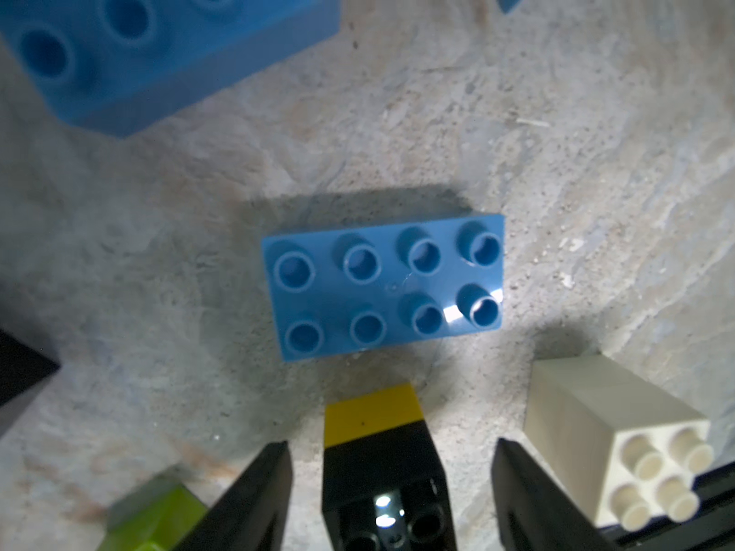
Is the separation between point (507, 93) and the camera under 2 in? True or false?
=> False
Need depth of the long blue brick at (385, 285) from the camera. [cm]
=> 8.3
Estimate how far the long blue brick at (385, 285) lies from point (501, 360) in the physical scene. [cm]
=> 6.2
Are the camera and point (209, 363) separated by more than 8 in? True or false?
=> False
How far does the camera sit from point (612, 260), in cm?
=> 10.8
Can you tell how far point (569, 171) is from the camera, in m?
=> 0.099
